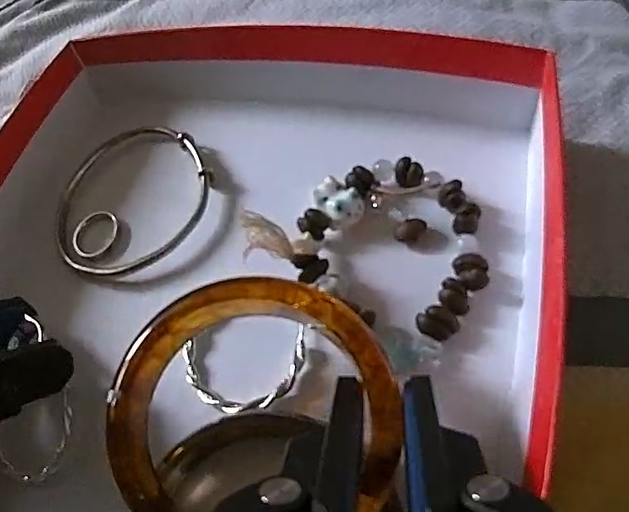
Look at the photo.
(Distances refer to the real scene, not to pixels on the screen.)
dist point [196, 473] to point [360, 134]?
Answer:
12.9 centimetres
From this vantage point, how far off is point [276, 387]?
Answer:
14.3 centimetres
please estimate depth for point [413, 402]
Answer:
10.4 centimetres
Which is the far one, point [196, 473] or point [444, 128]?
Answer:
Point [444, 128]
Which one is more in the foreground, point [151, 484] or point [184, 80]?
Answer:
Point [151, 484]
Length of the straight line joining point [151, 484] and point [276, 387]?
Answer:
4.6 centimetres
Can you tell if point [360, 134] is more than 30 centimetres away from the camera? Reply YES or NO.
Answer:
NO
